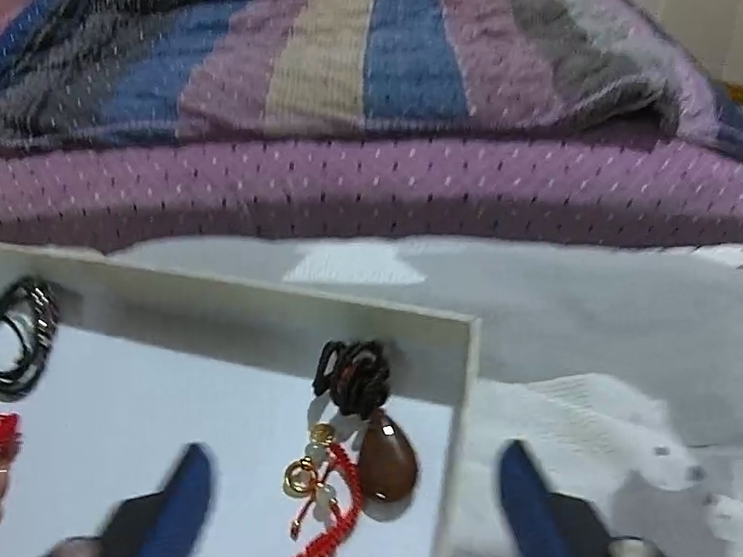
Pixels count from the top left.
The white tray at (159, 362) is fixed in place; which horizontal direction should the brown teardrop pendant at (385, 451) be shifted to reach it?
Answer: left
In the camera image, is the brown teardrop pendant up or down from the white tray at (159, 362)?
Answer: down
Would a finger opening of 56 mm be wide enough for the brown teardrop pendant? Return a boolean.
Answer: true
